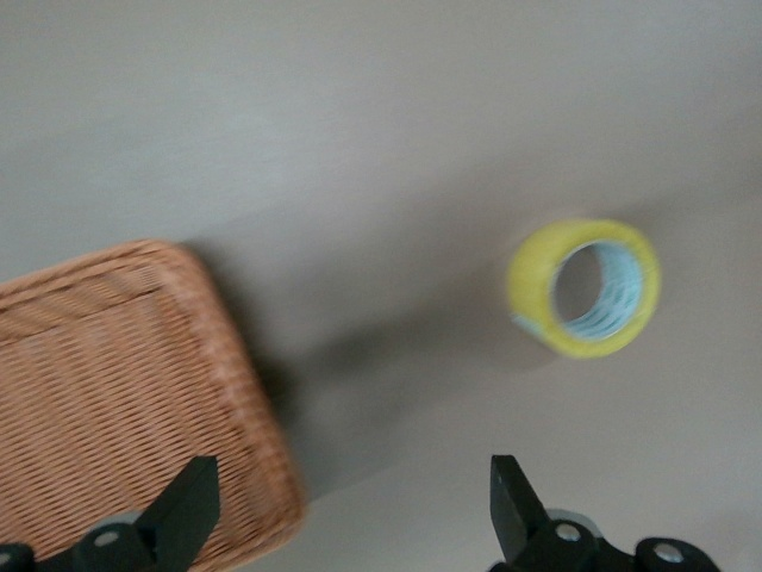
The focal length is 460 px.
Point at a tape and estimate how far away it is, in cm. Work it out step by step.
Pixel: (623, 309)
Opposite edges: (507, 288), (659, 288)
Apparent size = 659 - 507 = 152 px
Physical size ≈ 11.9 cm
Depth = focal length * physical size / apparent size = 460 * 11.9 / 152 = 36.0 cm
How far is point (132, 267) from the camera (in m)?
0.31
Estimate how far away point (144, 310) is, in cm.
33.5
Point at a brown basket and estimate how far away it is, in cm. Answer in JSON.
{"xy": [127, 380], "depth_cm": 35.0}
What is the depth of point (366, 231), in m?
0.37
